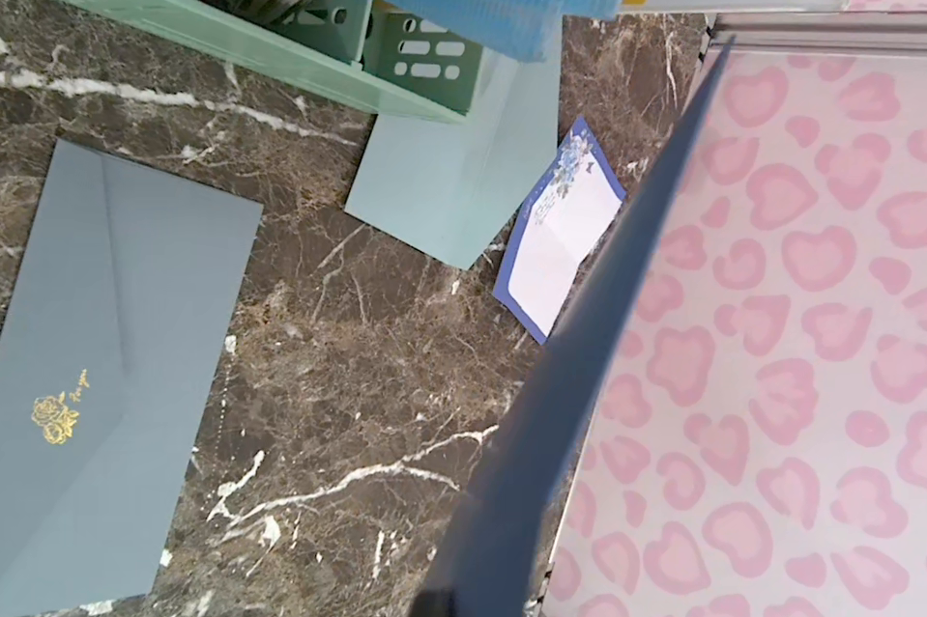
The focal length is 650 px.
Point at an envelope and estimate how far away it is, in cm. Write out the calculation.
Pixel: (130, 274)
Edges: (31, 613), (160, 172)
Size in pixels = √((160 - 31)² + (613 - 172)²) = 459 px
True size ≈ 21.9 cm
Distance = focal length · true size / size in pixels = 650 · 21.9 / 459 = 31.0 cm
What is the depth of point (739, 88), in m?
0.786
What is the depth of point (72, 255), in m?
0.304
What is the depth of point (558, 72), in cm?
52.7
